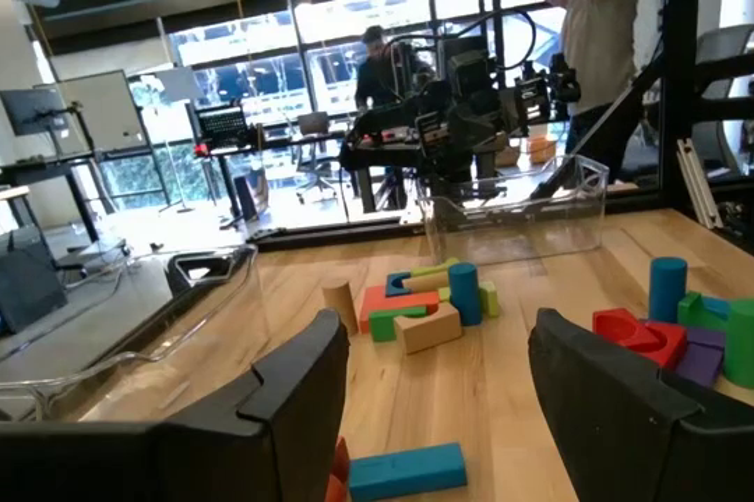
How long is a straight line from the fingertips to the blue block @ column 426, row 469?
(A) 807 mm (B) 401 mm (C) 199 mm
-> (C)
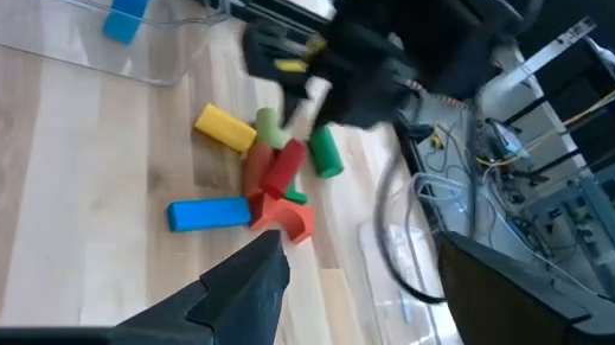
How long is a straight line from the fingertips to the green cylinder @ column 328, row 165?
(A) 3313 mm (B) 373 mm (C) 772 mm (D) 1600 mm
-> (B)
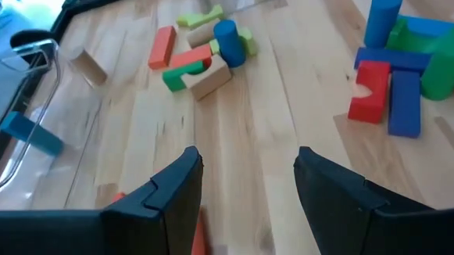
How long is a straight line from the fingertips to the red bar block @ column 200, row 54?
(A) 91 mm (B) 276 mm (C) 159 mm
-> (B)
